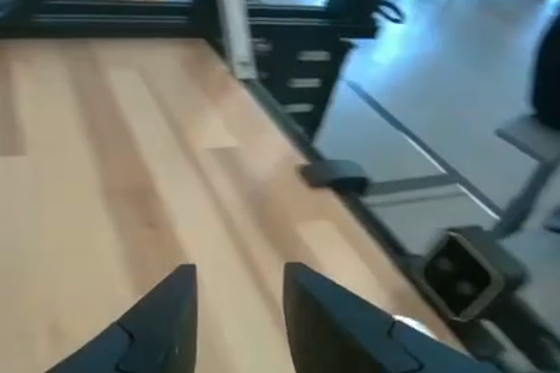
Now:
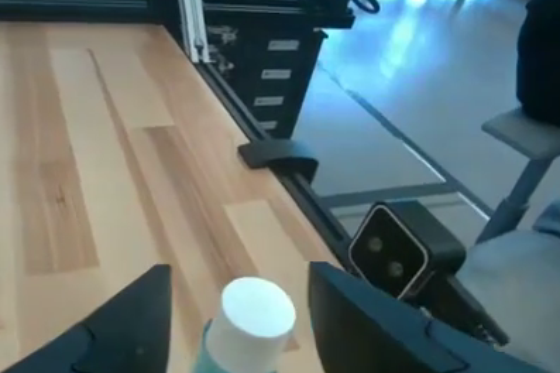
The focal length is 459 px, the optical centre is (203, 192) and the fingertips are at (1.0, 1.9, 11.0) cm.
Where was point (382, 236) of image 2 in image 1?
[451, 257]
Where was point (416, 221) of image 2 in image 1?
[486, 246]
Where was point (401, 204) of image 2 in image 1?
[469, 229]
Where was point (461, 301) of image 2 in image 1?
[524, 316]
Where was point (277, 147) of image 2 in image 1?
[335, 167]
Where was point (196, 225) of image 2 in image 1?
[275, 246]
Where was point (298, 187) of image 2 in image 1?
[357, 205]
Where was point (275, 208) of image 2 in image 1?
[341, 227]
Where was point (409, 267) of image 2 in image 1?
[477, 286]
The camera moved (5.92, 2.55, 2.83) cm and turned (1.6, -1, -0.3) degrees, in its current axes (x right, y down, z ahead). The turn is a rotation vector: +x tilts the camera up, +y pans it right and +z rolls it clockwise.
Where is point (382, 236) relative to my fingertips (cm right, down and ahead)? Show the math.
In image 1: (451, 257)
Lens distortion: small
Corrected for the turn = (451, 257) rotated by (-1.6, 1, 0.3) degrees = (462, 272)
Parallax in x = 462 − 382 = 80 px
Pixels from centre = 462 − 203 = 259 px
Depth = (focal length × move right − pixels from centre × move ahead) / parallax = (459 × 5.92 − 259 × 2.83) / 80 = (2717.28 − 732.97) / 80 = 1984.31 / 80 = 24.8 cm
Right of the camera = (x − centre x) × depth / focal length = (382 − 203) × 24.8 / 459 = 9.7 cm
Down from the camera = (y − centre y) × depth / focal length = (236 − 192) × 24.8 / 459 = 2.4 cm
From the fingertips = (right, down, depth) − fingertips = (9.7, 2.4, 24.8) − (1.0, 1.9, 11.0) = (8.7, 0.5, 13.8) cm
Between the fingers? no
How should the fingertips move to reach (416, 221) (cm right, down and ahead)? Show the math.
In image 1: (486, 246)
Lens distortion: small
Corrected for the turn = (486, 246) rotated by (-1.6, 1, 0.3) degrees = (498, 261)
Parallax in x = 498 − 416 = 82 px
Pixels from centre = 498 − 203 = 295 px
Depth = (focal length × move right − pixels from centre × move ahead) / parallax = (459 × 5.92 − 295 × 2.83) / 82 = (2717.28 − 834.85) / 82 = 1882.43 / 82 = 23.0 cm
Right of the camera = (x − centre x) × depth / focal length = (416 − 203) × 23.0 / 459 = 10.7 cm
Down from the camera = (y − centre y) × depth / focal length = (221 − 192) × 23.0 / 459 = 1.5 cm
From the fingertips = (right, down, depth) − fingertips = (10.7, 1.5, 23.0) − (1.0, 1.9, 11.0) = (9.7, -0.4, 12.0) cm
Between the fingers? no
